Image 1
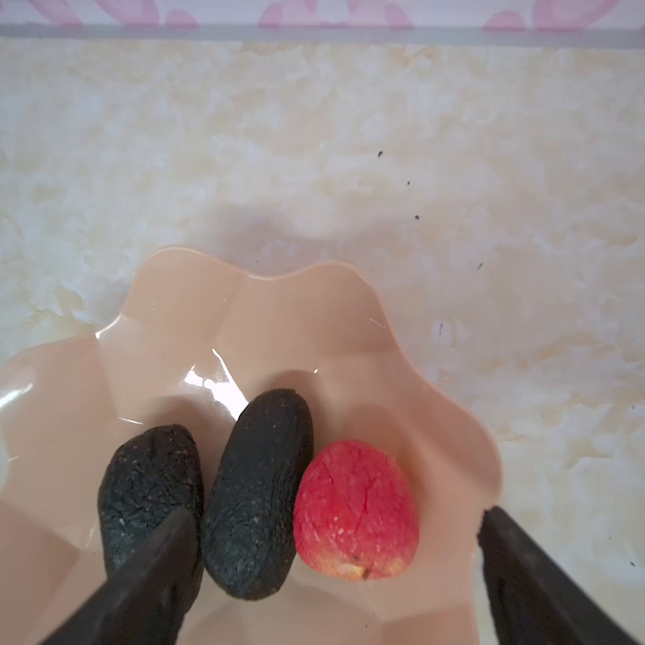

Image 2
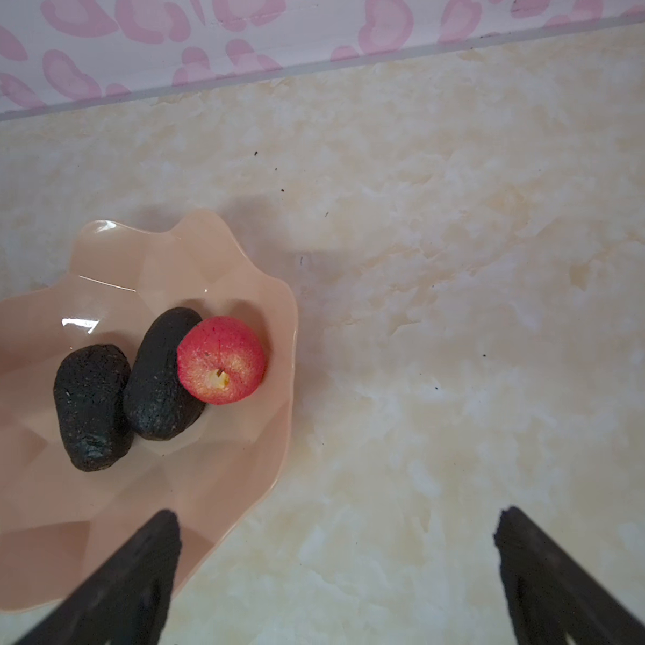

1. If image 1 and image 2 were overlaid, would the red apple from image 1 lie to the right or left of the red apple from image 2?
right
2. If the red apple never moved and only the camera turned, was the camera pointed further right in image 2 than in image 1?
yes
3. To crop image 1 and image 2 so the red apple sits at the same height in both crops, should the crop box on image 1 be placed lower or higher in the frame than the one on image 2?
lower
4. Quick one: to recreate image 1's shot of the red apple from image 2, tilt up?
yes
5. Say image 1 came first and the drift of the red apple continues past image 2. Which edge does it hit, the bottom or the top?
the top
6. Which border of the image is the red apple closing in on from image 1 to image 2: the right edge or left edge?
left edge
